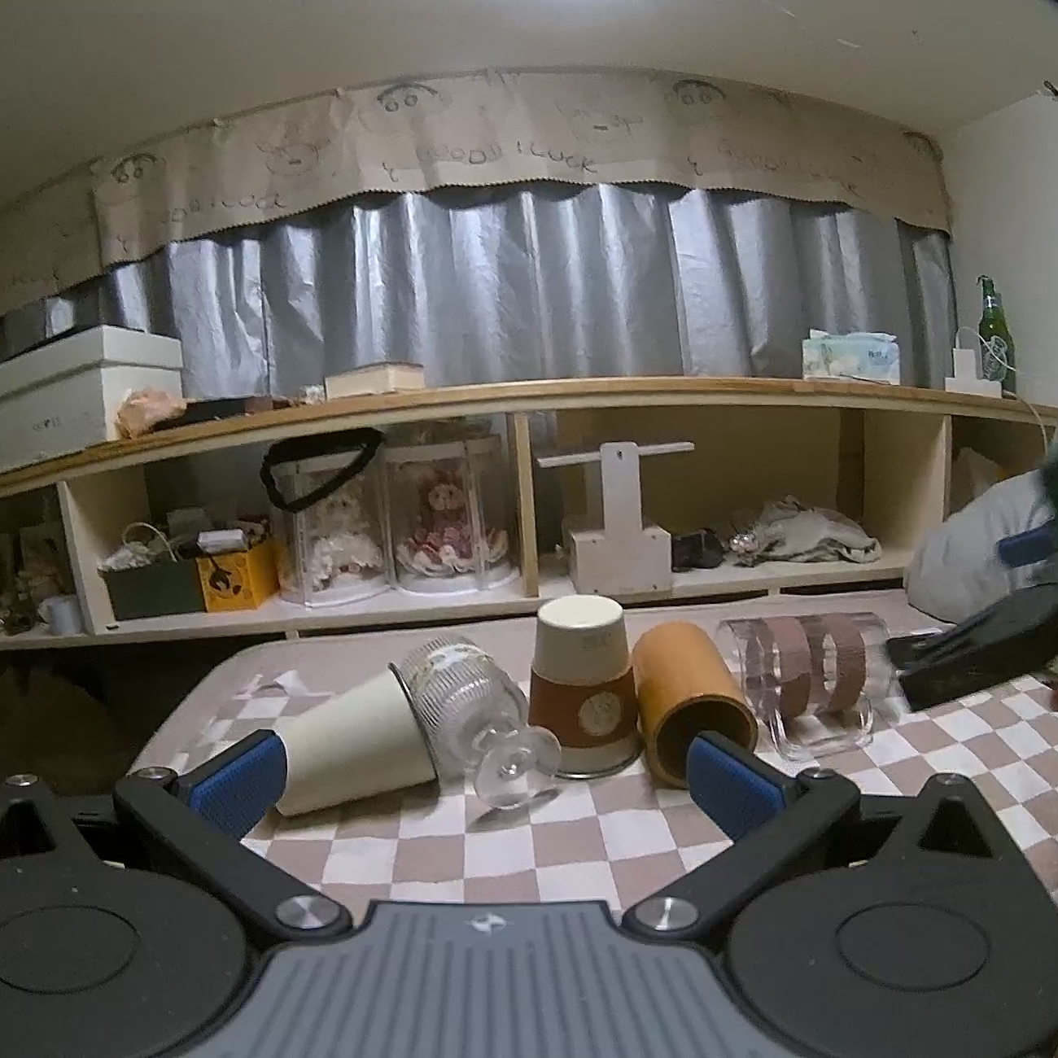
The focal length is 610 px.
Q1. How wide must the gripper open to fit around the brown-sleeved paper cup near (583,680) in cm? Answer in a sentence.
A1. A grasp on the brown-sleeved paper cup near (583,680) requires a jaw opening of about 6.8cm.

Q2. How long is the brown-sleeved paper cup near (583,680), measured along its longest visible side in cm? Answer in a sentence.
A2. The true length of the brown-sleeved paper cup near (583,680), not its pixel size, is 12.0cm.

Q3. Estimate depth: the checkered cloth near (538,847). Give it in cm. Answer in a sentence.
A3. Relative to the camera, the checkered cloth near (538,847) sits at a depth of 32.5cm.

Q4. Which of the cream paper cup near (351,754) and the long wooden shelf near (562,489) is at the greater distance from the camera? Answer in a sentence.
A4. Between the cream paper cup near (351,754) and the long wooden shelf near (562,489), the one lying at greater depth is the long wooden shelf.

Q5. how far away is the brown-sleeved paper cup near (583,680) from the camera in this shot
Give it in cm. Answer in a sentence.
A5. The distance from the camera to the brown-sleeved paper cup near (583,680) comes out to 37.2cm.

